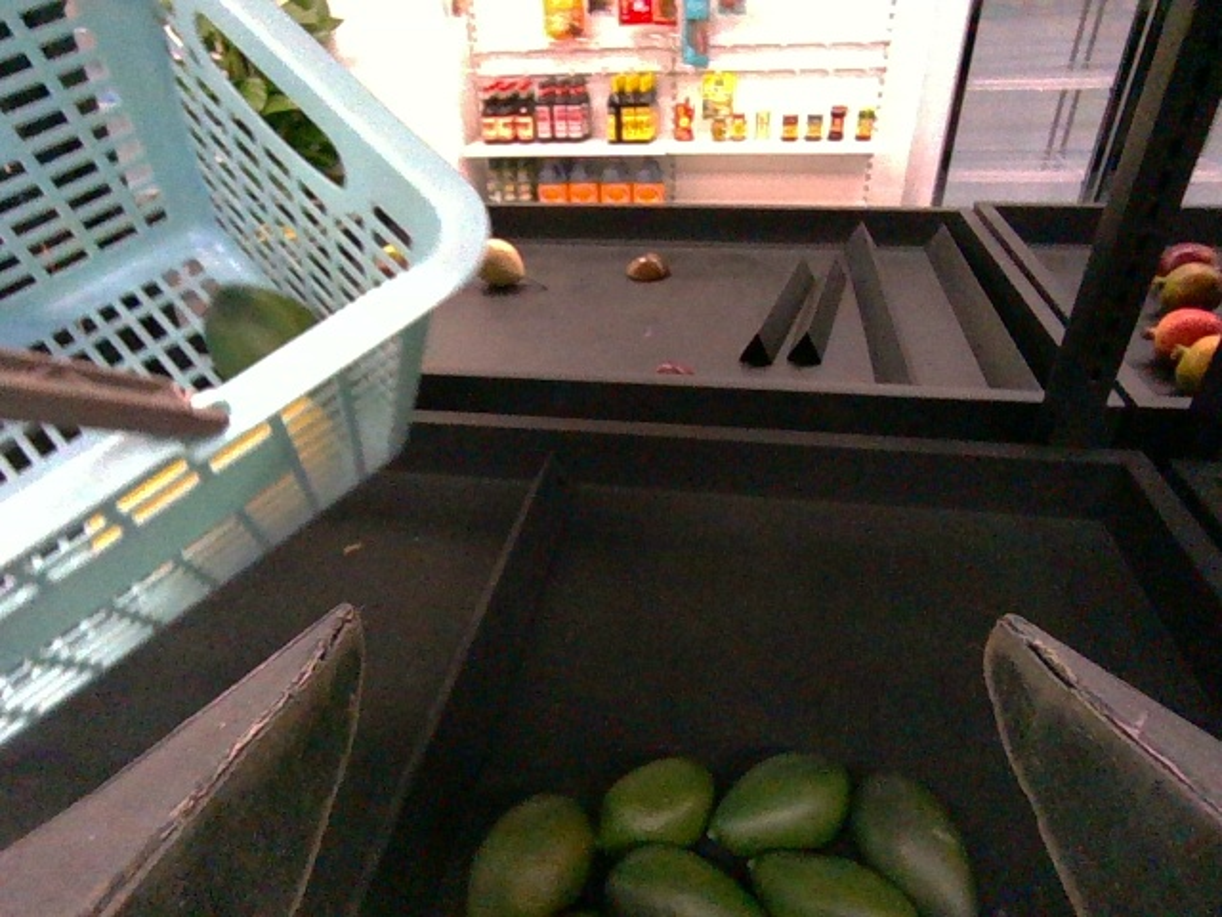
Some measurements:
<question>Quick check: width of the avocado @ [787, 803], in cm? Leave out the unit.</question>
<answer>5.8</answer>
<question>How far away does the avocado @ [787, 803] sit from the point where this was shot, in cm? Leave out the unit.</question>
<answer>47.8</answer>
